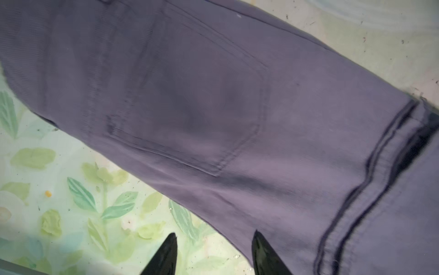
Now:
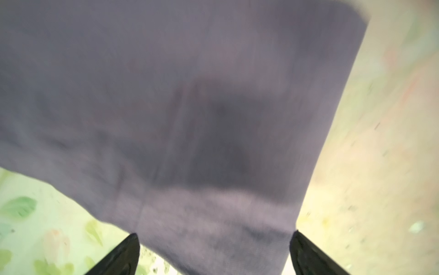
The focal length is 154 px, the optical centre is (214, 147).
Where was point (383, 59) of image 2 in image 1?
out of view
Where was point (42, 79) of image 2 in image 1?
out of view
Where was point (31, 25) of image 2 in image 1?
out of view
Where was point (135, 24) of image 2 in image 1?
out of view
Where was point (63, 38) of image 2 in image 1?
out of view
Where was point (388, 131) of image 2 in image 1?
out of view
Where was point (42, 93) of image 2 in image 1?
out of view
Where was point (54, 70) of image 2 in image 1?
out of view
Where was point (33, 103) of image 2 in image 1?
out of view
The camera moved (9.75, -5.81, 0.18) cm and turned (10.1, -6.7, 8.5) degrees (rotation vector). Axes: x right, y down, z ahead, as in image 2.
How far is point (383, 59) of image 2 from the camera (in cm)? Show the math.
In image 1: out of view, so can't triangulate
Depth by eye ≈ 15.4 cm
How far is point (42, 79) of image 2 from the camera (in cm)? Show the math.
In image 1: out of view, so can't triangulate
Depth by eye ≈ 18.3 cm
